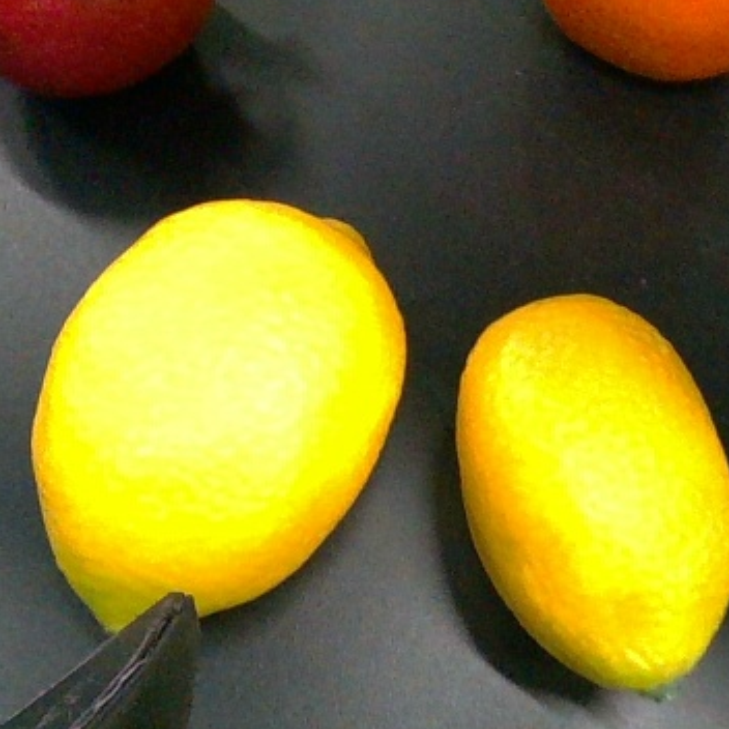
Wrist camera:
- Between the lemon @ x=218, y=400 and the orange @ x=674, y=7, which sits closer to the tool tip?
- The lemon.
